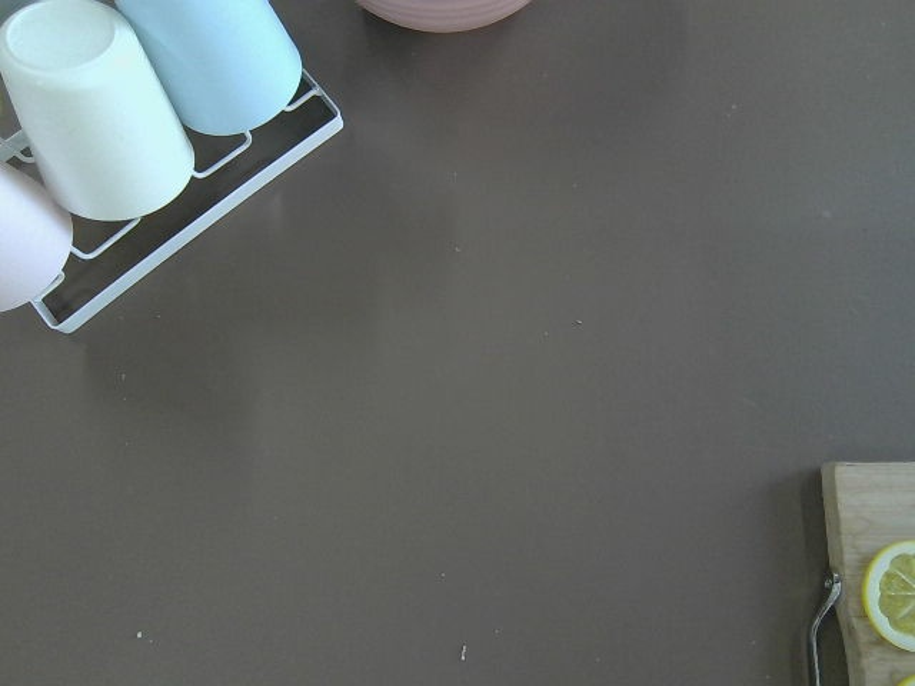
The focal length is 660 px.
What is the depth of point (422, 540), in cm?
39.2
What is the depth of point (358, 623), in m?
0.383
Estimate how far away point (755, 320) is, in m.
0.418
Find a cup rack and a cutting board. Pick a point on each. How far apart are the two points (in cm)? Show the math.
Cup rack: pixel (112, 253), depth ~ 42.6 cm
Cutting board: pixel (868, 499), depth ~ 38.0 cm
Difference in the image plane ~ 48.0 cm
Depth difference = 42.6 - 38.0 = 4.6 cm
Distance = sqrt(difference in the image plane**2 + depth difference**2) = sqrt(48.0**2 + 4.6**2) = 48.2 cm
